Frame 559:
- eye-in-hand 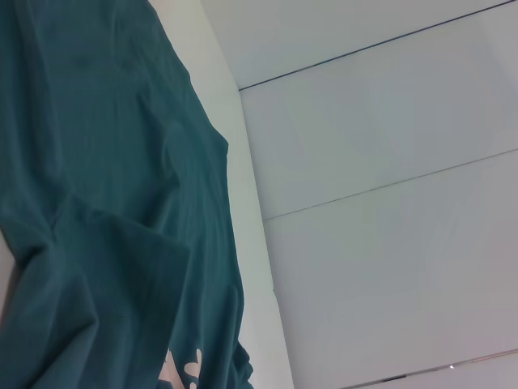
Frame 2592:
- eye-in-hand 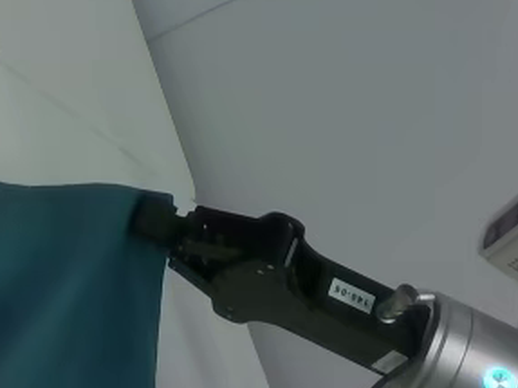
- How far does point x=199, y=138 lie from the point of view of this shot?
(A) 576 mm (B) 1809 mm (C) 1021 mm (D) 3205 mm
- (C)
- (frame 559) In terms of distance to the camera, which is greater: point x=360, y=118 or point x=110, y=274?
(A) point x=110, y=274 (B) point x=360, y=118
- (B)
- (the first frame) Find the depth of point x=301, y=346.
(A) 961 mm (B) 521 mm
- (A)
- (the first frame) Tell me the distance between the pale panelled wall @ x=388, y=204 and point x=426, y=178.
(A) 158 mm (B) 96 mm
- (B)
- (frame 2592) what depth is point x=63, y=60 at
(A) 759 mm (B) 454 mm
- (A)
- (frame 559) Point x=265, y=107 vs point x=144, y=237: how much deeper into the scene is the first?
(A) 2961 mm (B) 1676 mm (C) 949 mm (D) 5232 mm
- (C)
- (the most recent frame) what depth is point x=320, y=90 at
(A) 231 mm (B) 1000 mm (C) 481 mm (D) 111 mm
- (B)
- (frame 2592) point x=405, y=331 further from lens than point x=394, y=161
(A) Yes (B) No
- (B)
